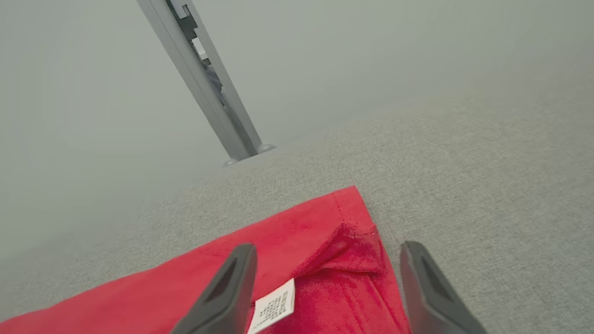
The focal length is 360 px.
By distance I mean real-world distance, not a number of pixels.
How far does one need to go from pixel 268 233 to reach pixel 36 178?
0.69 meters

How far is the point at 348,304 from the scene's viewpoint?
17.1cm

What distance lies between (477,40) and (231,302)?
676 mm

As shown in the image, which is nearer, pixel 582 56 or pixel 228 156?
pixel 582 56

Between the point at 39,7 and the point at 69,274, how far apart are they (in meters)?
0.46

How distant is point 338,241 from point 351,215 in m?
0.03

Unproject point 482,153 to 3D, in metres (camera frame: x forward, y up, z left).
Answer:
(0.242, 0.010, -0.129)

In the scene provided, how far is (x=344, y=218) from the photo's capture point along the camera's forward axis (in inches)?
8.39

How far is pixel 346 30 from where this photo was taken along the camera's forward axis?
61.4 cm

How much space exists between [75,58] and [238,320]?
67.0 cm

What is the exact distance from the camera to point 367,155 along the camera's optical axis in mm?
297

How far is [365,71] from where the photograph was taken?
2.127ft

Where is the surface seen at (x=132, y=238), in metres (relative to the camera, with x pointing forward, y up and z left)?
(0.330, -0.066, 0.150)

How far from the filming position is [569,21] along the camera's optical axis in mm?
601

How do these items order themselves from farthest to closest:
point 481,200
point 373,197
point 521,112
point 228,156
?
point 228,156 > point 521,112 > point 373,197 > point 481,200

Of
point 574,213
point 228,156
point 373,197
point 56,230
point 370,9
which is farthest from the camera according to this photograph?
point 56,230

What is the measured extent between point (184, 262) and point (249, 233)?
4.9 centimetres

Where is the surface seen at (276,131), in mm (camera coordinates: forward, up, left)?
(703, 66, 38)

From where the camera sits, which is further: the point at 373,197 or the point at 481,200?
the point at 373,197

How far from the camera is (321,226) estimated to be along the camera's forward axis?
215 millimetres

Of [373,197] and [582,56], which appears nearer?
[373,197]

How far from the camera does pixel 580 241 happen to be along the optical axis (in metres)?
0.16

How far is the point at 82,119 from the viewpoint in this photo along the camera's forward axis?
0.67 metres
